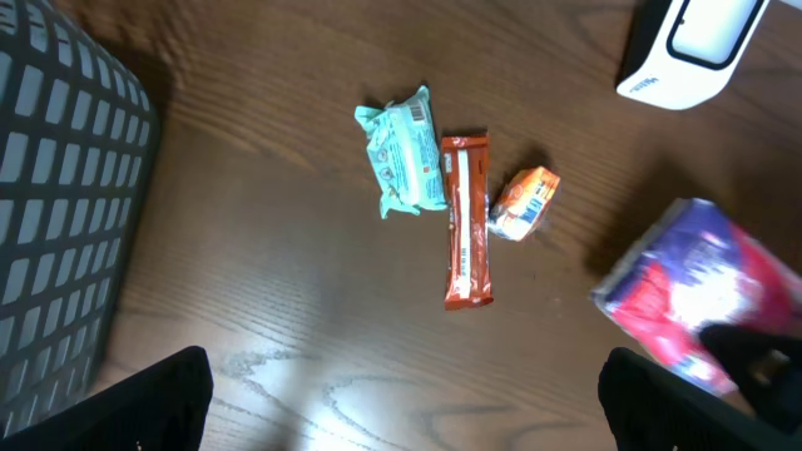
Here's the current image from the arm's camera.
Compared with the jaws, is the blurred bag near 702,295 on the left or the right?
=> To bring the tool in line with the blurred bag near 702,295, nudge it right.
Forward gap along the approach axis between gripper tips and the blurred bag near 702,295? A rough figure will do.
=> To be level with the blurred bag near 702,295, the gripper must still advance 23 cm.
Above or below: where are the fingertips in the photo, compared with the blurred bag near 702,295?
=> The fingertips appear below the blurred bag near 702,295 in the photo.
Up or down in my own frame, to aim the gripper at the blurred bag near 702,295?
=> To aim directly at the blurred bag near 702,295, the end effector must shift, in its own frame, down.
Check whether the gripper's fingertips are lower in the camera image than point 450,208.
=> Yes.
